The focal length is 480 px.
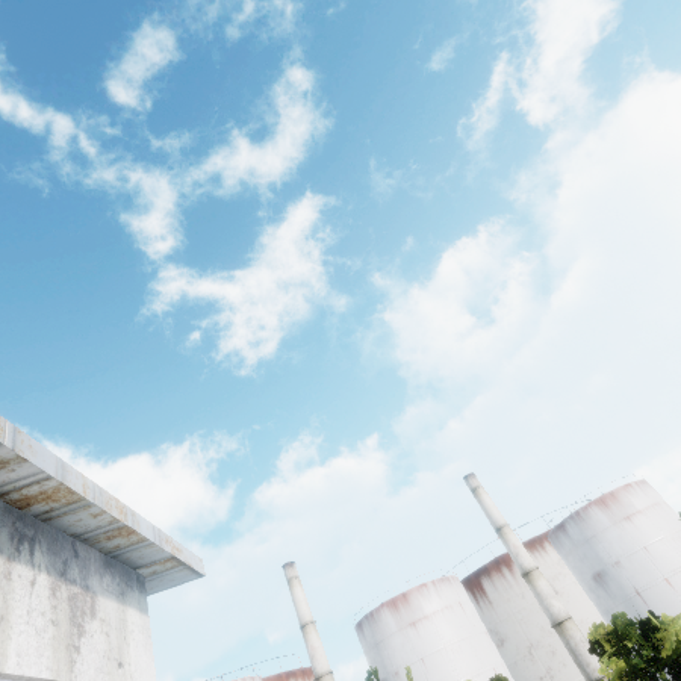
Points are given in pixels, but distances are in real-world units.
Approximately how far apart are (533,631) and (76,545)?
316ft

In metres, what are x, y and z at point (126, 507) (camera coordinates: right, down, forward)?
(-1.82, 1.39, 4.02)

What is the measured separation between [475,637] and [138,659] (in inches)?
2259

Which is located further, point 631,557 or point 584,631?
point 584,631

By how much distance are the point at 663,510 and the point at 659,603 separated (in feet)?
30.8

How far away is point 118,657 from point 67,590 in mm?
779

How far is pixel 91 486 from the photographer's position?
357 centimetres

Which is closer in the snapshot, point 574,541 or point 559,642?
point 574,541

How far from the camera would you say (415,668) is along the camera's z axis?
5023 cm

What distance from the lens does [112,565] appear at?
4.27 meters

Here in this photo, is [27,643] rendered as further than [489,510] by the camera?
No

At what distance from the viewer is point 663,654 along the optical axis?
2577cm

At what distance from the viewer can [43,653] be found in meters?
3.03

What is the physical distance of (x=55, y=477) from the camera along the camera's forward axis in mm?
3133

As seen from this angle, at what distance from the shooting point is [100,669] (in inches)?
140

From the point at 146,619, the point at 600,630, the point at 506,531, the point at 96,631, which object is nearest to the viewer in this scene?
the point at 96,631

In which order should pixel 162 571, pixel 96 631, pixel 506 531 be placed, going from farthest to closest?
pixel 506 531, pixel 162 571, pixel 96 631

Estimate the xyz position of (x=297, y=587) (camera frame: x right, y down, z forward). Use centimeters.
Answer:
(-536, 2789, 5713)

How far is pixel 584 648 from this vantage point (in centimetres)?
4972

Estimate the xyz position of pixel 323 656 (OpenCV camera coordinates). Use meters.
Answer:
(-2.26, 32.67, 53.18)

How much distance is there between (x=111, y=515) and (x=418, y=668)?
56.0m

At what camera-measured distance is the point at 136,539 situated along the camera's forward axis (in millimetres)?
4164

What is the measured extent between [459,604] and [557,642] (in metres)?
38.7
